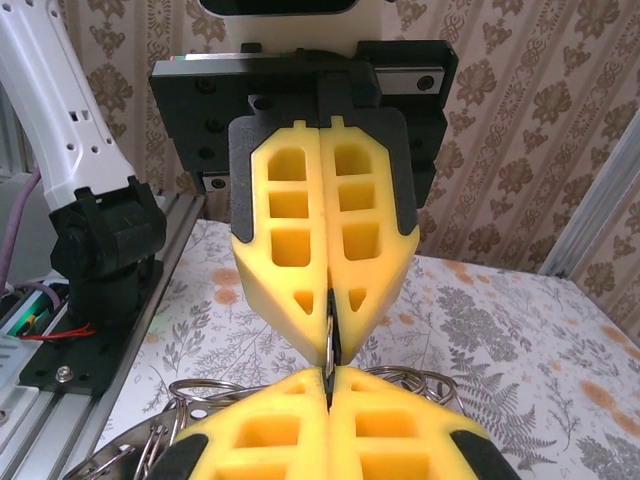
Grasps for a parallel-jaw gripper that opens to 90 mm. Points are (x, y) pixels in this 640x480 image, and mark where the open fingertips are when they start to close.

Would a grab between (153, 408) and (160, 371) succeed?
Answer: No

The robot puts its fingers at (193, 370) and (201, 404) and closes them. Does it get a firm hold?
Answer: Yes

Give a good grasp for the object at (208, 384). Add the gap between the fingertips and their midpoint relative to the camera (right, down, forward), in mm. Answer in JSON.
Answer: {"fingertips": [[199, 373], [202, 400]], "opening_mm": 31, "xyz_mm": [-116, 139, 368]}

